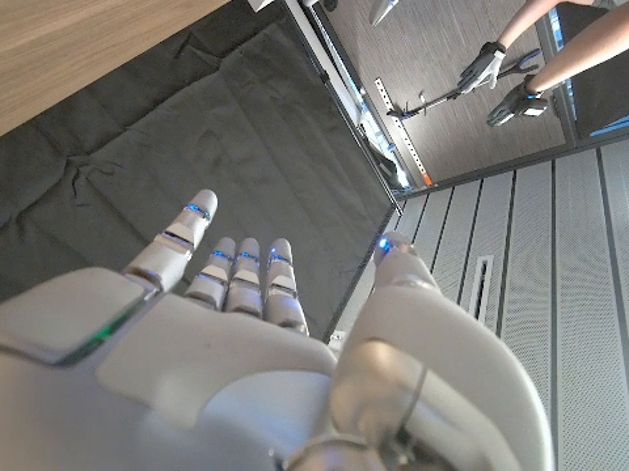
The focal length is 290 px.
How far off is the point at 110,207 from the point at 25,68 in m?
0.267

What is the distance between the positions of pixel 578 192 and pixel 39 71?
2165mm

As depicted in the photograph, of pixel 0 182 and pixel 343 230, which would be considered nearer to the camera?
pixel 0 182

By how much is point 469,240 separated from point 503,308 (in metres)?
0.485

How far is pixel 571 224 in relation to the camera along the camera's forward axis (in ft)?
5.048

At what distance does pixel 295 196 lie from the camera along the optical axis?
879 millimetres

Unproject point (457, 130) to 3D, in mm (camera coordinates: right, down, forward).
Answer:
(937, -637, 1970)

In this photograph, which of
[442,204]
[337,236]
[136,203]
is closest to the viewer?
[136,203]

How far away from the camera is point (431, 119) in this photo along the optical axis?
1.983 meters

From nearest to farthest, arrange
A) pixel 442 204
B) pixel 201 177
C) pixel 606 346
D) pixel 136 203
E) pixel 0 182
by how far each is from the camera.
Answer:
pixel 0 182, pixel 136 203, pixel 201 177, pixel 606 346, pixel 442 204

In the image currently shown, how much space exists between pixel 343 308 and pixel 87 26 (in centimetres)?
90.7

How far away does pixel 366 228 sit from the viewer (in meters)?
1.103

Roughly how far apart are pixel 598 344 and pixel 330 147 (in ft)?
4.125

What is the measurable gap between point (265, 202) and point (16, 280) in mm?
521

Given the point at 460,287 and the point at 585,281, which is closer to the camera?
the point at 585,281

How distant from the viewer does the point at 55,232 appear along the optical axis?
1.566ft

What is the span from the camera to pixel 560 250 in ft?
4.895

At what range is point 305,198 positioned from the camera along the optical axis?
908 millimetres

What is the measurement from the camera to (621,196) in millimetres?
1490

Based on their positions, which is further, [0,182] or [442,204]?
[442,204]

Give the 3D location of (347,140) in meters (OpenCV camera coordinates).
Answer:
(0.117, -0.312, 1.049)

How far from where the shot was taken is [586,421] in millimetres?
1053

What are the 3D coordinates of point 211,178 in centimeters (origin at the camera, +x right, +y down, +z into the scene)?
(-25.1, -12.7, 69.7)
